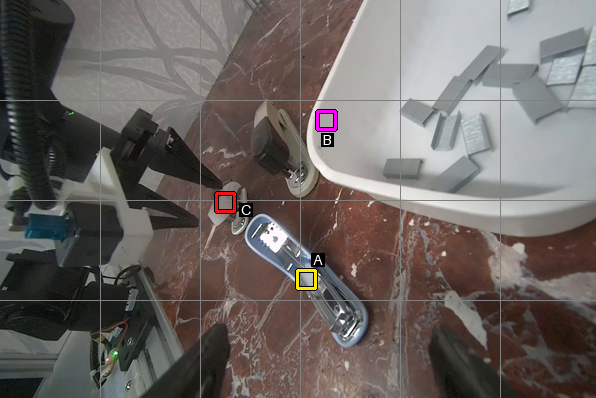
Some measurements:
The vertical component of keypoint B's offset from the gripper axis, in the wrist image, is 5 cm up.
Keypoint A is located 9 cm from the end effector's fingertips.
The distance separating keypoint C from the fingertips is 23 cm.
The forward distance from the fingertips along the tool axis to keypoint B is 12 cm.
